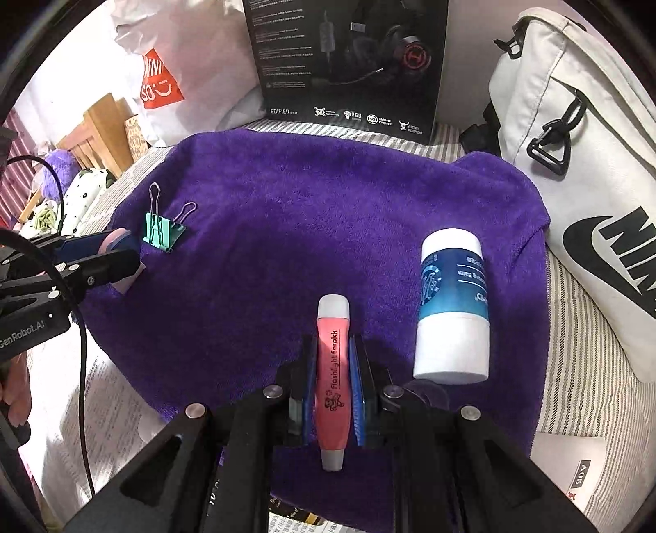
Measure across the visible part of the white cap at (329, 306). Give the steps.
True size ≈ 1.6 cm
Edges: (318, 306), (349, 306)
Size in pixels = 349 − 318 = 31 px
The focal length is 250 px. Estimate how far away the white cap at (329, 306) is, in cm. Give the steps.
Distance = focal length × true size / size in pixels = 250 × 1.6 / 31 = 12.9 cm
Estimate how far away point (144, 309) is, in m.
0.146
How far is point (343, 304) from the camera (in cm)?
12.8
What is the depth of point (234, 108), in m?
0.252
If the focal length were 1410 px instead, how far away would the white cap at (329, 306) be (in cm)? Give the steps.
Distance = focal length × true size / size in pixels = 1410 × 1.6 / 31 = 72.8 cm
